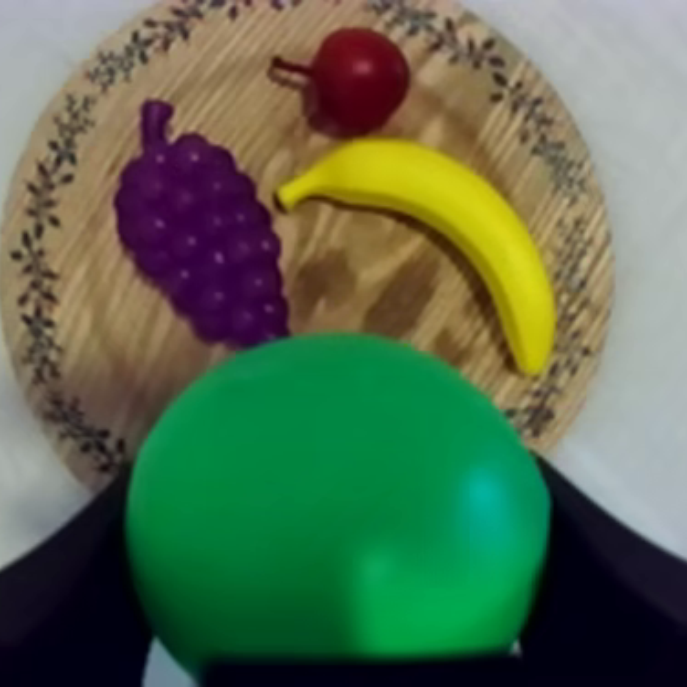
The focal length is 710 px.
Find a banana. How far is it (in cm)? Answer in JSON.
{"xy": [380, 172], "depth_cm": 34.4}
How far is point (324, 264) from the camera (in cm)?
37.5
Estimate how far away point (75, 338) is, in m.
0.37
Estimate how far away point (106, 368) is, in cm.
36.9
